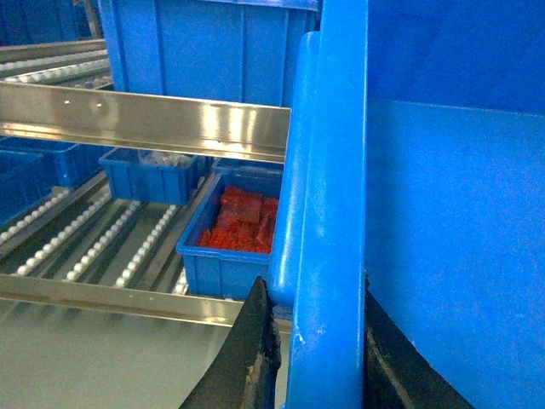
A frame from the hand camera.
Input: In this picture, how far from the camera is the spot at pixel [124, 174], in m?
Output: Approximately 1.304 metres.
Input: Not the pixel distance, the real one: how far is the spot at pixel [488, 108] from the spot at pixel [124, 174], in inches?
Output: Approximately 50.1 inches.
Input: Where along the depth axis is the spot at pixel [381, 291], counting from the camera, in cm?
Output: Approximately 23.5 centimetres.
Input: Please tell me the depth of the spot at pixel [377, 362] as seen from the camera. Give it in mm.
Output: Approximately 72 millimetres.
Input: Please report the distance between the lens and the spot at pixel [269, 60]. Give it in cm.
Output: Approximately 55.7 centimetres.
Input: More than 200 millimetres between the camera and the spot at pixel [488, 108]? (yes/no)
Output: Yes.
